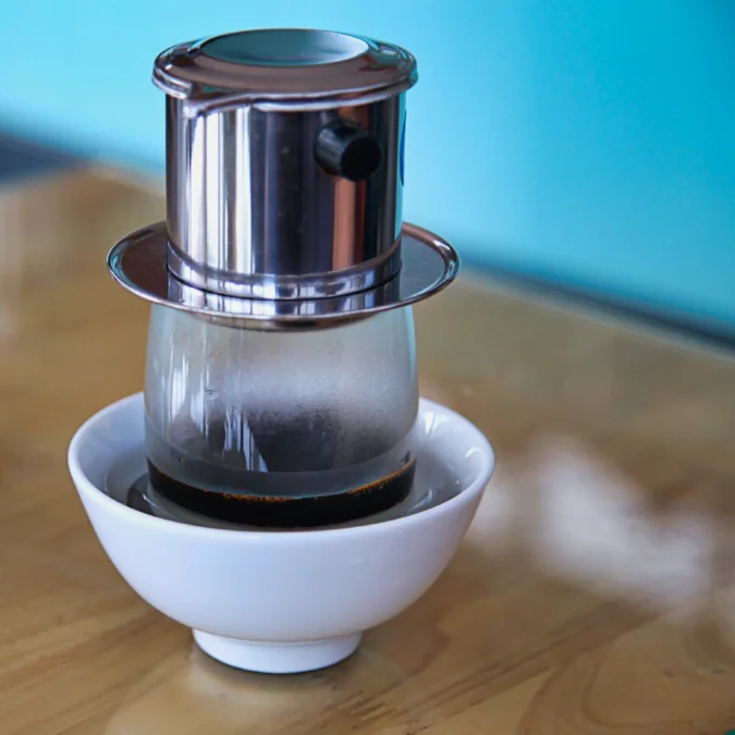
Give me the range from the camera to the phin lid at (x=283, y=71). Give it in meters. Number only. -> 0.516
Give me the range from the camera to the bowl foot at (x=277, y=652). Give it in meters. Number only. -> 0.577
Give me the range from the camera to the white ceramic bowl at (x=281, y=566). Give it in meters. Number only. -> 0.532
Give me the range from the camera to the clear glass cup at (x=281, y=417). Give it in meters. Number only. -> 0.553
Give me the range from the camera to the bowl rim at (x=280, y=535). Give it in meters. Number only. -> 0.528
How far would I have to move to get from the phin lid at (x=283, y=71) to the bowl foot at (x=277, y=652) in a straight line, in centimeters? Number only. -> 17.0
